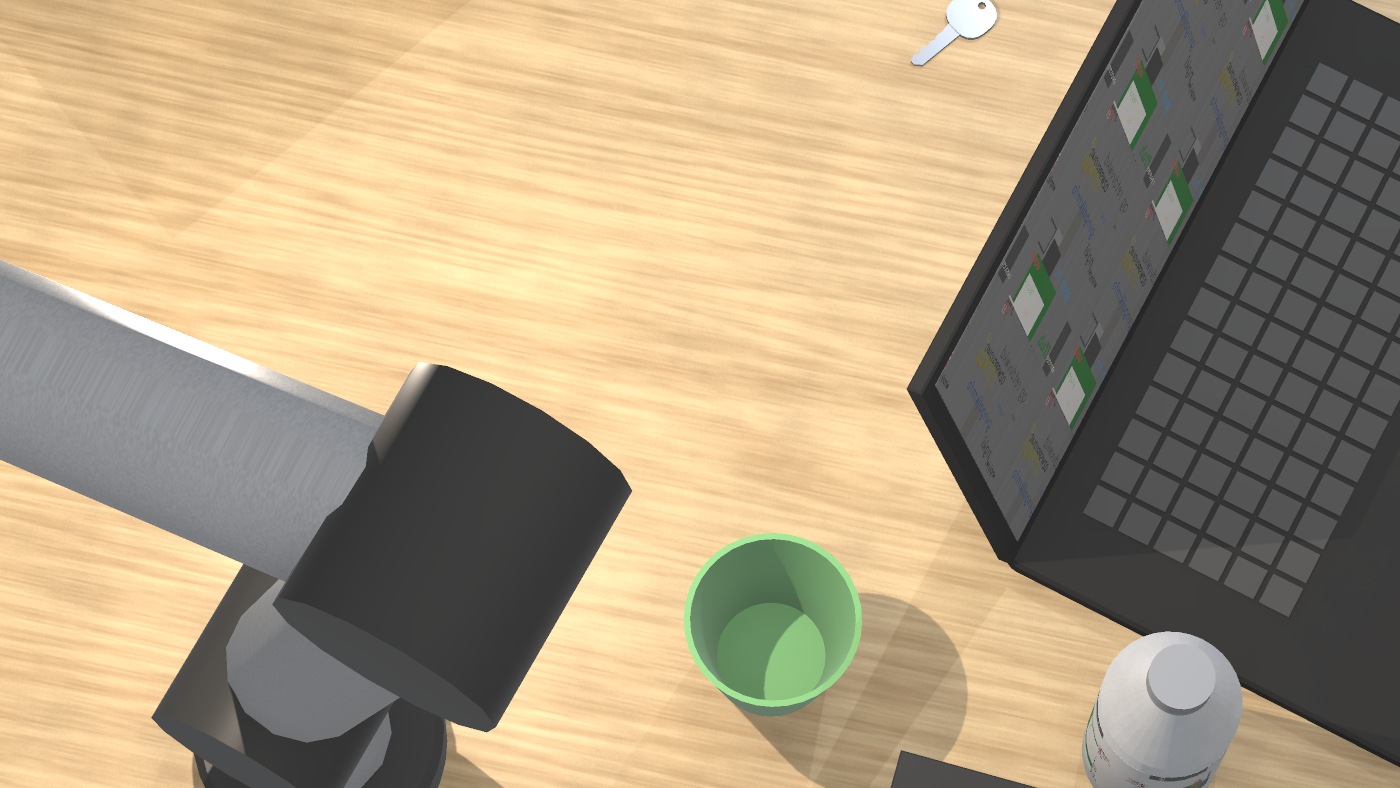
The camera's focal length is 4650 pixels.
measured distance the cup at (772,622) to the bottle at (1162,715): 0.24 metres
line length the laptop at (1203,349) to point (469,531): 0.75 metres
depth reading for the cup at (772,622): 2.25 metres
